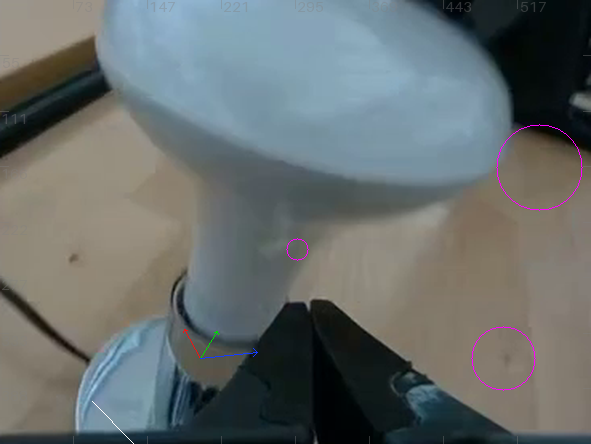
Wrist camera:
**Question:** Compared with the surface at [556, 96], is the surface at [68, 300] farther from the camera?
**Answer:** Yes

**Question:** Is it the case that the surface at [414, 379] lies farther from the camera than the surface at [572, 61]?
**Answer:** No

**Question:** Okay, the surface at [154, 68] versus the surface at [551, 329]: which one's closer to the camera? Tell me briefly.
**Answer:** Should be the surface at [154, 68].

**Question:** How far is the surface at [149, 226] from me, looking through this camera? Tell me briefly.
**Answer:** Maybe 0.310 m.

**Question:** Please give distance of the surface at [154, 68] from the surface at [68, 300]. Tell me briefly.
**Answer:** Close to 0.200 m.

